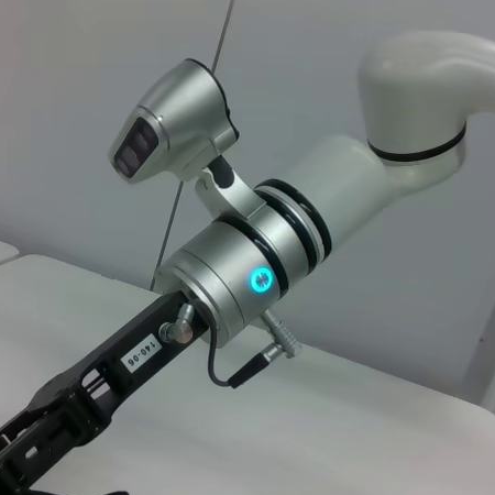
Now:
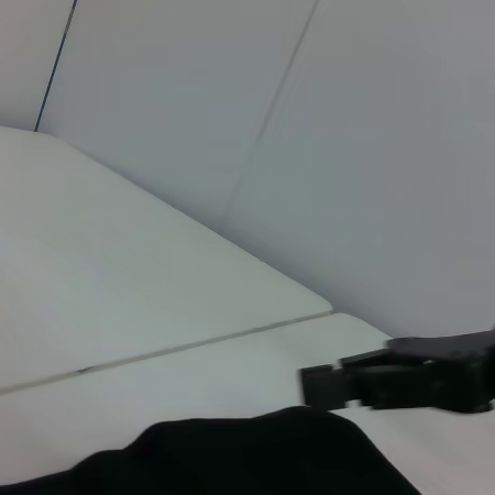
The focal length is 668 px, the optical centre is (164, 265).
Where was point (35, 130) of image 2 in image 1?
out of view
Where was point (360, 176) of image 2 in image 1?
[16, 115]
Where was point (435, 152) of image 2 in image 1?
[78, 80]
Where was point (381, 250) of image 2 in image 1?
[53, 185]
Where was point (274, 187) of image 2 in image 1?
out of view
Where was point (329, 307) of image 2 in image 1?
[15, 251]
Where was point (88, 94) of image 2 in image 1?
out of view
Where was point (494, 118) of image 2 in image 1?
[122, 40]
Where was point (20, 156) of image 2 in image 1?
out of view
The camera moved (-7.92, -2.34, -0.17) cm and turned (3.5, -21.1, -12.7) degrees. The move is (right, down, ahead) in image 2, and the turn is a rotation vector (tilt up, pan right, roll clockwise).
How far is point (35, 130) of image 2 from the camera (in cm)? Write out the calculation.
Same point in image 1: out of view, so can't triangulate
Estimated depth ≈ 113.0 cm
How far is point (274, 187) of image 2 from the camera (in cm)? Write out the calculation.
Same point in image 1: out of view, so can't triangulate
Estimated depth ≈ 91.6 cm
